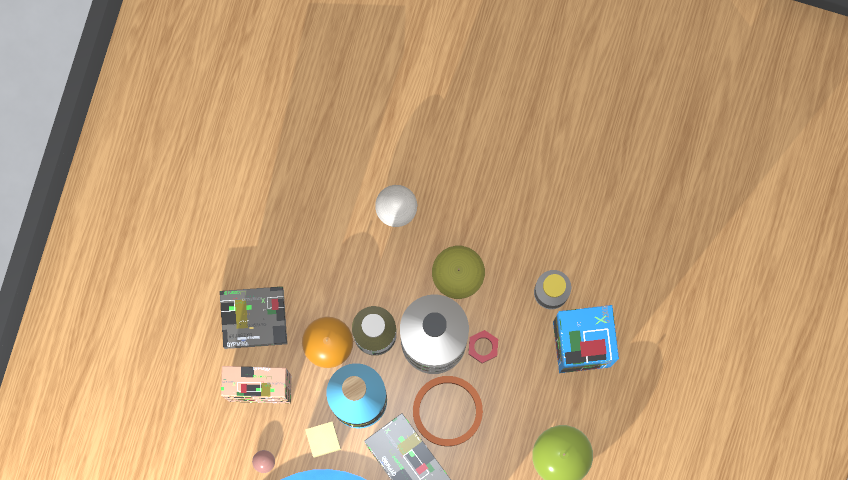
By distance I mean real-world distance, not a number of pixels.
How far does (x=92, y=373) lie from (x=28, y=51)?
1.109 meters

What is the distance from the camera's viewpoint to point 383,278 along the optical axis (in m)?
4.101

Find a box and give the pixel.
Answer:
(256, 384)

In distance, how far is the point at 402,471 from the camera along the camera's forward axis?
385.9 centimetres

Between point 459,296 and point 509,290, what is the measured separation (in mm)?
82

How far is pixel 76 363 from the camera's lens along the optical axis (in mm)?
4089

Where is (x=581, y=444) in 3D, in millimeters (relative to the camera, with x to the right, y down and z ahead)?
(208, 270, 4012)

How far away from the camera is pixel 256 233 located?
13.474 ft

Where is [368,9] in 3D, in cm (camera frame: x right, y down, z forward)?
(-7.6, -31.4, 413.8)

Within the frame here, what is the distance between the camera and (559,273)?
402.2cm

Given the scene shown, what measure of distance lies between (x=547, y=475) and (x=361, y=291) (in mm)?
356

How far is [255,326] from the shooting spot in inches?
160.07

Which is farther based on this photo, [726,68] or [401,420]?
[726,68]

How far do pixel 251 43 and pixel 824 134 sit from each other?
787 mm

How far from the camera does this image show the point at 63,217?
4109 mm

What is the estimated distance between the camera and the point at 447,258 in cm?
404.3
